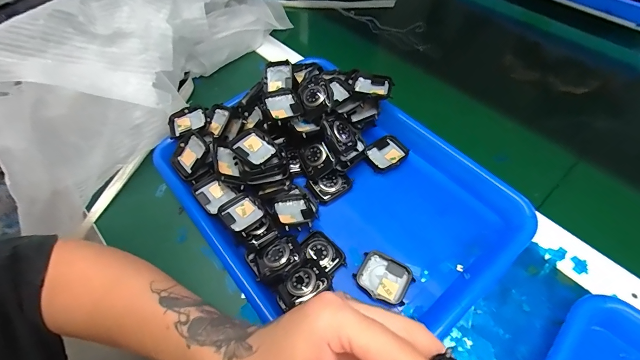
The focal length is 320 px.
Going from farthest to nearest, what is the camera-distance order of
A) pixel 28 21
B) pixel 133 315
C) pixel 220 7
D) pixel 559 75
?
pixel 559 75, pixel 220 7, pixel 28 21, pixel 133 315

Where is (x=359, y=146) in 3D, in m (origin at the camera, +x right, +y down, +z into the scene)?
(0.042, -0.036, 0.342)

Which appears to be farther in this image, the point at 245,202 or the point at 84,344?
the point at 84,344

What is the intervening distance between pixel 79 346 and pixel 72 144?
0.718 metres

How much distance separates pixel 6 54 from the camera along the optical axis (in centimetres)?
28.9

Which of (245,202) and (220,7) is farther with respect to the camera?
(220,7)

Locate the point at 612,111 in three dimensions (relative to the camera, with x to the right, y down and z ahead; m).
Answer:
(0.780, -0.184, 0.856)

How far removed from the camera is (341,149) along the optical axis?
1.065 feet

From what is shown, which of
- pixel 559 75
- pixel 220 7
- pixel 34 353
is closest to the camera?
pixel 34 353

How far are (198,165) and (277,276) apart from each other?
0.497 feet

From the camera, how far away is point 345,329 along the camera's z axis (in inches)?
6.34

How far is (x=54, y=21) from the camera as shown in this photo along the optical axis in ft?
0.985

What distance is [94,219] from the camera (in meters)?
0.340

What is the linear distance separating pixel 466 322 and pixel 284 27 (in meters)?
0.471

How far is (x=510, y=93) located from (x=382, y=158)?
2.435 feet

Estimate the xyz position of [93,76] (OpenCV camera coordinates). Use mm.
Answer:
(-228, -104, 315)

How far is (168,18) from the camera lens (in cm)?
35.0

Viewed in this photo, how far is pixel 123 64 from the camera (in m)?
0.327

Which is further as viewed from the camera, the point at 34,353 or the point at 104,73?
the point at 104,73

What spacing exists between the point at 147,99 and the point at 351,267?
270mm

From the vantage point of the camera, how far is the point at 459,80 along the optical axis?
0.907m

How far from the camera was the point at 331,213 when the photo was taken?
1.100 ft

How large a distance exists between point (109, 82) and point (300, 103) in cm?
19.6
